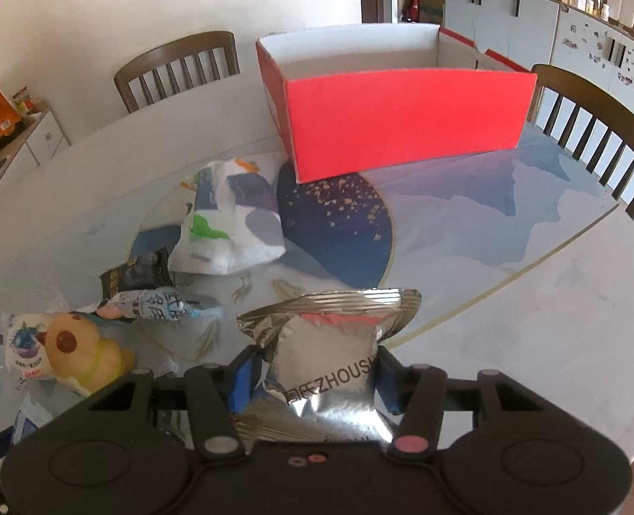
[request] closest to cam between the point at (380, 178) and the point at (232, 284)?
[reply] point at (232, 284)
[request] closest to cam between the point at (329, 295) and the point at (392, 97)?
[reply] point at (329, 295)
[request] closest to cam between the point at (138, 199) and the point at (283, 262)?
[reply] point at (283, 262)
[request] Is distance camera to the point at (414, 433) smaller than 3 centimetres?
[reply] nope
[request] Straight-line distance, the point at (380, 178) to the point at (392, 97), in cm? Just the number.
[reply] 8
